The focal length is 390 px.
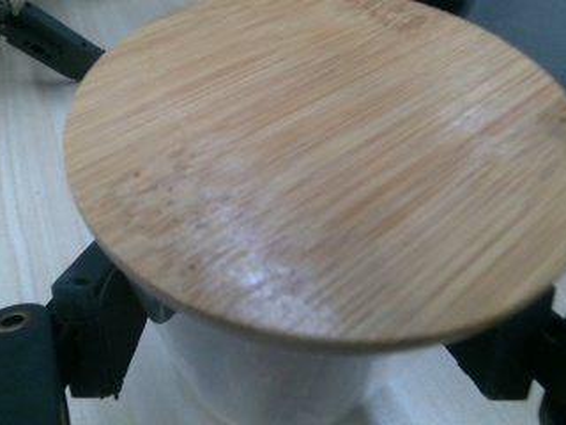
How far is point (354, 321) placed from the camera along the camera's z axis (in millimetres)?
45

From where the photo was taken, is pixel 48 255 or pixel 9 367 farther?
pixel 48 255

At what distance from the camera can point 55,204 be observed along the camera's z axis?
0.503 feet

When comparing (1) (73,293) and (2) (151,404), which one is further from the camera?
(2) (151,404)

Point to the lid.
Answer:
(333, 167)

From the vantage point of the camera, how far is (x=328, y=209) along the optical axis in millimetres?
53

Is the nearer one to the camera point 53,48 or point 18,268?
point 18,268

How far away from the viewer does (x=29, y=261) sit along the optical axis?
139 mm

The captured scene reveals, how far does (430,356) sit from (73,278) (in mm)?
112

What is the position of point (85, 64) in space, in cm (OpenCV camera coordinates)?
(-9.7, -7.3, 18.1)

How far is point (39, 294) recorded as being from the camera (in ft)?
0.435

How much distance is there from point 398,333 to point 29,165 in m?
0.178

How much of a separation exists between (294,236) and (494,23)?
23.6 centimetres

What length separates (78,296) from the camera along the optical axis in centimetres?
6.3

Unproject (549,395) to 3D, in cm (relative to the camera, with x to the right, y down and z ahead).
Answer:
(4.4, 3.1, 6.8)

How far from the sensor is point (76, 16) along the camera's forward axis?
23.0 cm

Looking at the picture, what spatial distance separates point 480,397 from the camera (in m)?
0.127
